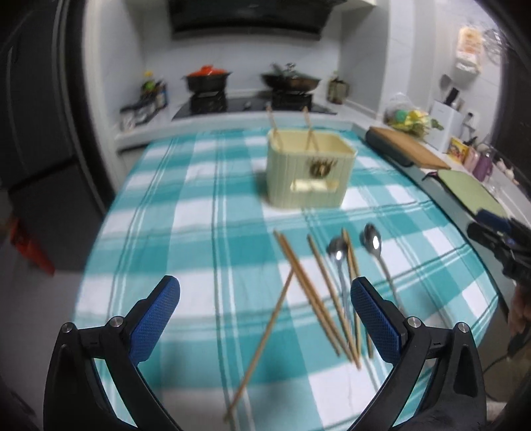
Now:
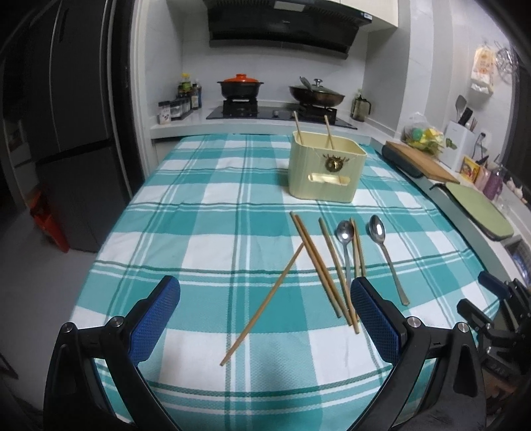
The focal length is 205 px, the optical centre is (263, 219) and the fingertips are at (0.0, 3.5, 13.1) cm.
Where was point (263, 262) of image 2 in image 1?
[249, 301]
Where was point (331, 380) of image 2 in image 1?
[336, 419]
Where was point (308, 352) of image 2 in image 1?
[311, 400]
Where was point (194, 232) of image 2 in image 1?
[169, 270]
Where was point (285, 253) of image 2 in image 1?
[274, 286]
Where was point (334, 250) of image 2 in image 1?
[327, 274]
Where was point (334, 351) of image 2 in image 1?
[337, 393]
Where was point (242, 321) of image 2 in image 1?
[237, 374]
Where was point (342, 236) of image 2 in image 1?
[335, 257]
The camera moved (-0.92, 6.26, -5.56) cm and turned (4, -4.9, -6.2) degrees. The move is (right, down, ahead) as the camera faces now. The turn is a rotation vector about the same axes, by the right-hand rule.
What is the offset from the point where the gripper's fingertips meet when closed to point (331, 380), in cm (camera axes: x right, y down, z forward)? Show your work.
Match in image 1: (336, 419)
Lens distortion: too large to triangulate
Depth by eye ~ 16.7 cm
Right of the camera ~ 7.6 cm
Down from the camera ~ 17.9 cm
Offset = (right, down, depth) - fingertips = (7.6, 17.9, 16.7) - (0.0, 3.5, 13.1) = (7.6, 14.4, 3.6) cm
Is that point where the fingertips would close? no
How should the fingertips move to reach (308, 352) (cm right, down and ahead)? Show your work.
Match in image 1: (311, 400)
Lens distortion: too large to triangulate
Depth by eye ~ 19.7 cm
Right of the camera ~ 5.1 cm
Down from the camera ~ 15.4 cm
Offset = (right, down, depth) - fingertips = (5.1, 15.4, 19.7) - (0.0, 3.5, 13.1) = (5.1, 11.9, 6.6) cm
Is that point where the fingertips would close? no
